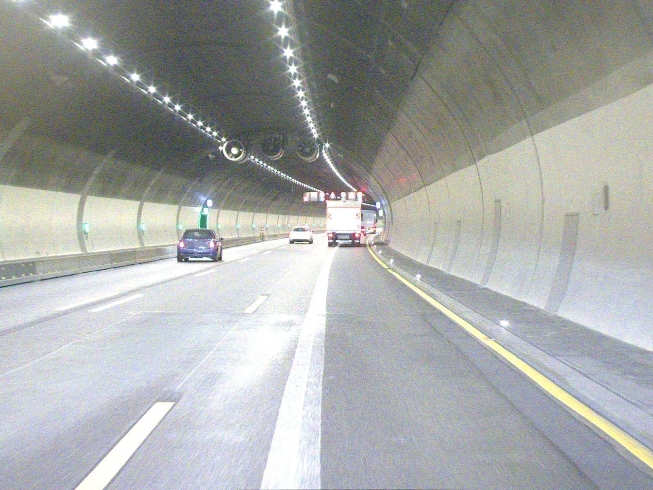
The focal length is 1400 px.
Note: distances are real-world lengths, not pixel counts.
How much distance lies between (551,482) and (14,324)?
13.2 m

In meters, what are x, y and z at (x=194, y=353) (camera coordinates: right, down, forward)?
(-1.53, 1.25, 16.32)

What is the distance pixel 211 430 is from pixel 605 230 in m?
10.9

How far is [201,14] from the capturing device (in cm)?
4435

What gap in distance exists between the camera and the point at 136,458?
908 centimetres

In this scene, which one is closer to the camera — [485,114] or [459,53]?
[459,53]

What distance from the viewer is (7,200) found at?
2122 inches

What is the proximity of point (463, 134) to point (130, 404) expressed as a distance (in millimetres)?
26856

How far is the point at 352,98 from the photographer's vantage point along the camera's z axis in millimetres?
56696

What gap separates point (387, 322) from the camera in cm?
2175

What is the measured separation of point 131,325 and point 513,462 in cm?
1189

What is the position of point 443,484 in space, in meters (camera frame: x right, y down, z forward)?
(0.69, 1.40, 8.25)

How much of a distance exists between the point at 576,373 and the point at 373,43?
2492cm

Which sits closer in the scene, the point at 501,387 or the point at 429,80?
the point at 501,387

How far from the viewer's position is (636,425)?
10296mm

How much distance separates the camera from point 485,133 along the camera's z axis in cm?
3314

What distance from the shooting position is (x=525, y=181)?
28.7 m

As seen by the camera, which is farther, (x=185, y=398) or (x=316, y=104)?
(x=316, y=104)

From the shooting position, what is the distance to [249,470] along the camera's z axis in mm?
8671

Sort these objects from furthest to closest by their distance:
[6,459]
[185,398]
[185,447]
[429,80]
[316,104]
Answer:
1. [316,104]
2. [429,80]
3. [185,398]
4. [185,447]
5. [6,459]

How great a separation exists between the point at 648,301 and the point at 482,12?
844 centimetres

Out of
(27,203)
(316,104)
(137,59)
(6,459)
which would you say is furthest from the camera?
(316,104)

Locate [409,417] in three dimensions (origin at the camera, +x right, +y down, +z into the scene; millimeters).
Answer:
(657, 1361, 11080)
